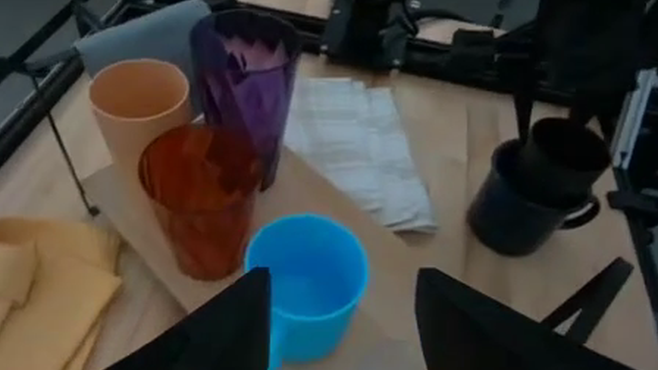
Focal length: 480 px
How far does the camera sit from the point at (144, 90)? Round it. 16 in
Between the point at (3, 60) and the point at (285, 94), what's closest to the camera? the point at (285, 94)
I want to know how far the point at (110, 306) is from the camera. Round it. 17 in
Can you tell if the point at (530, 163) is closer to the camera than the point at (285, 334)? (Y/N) N
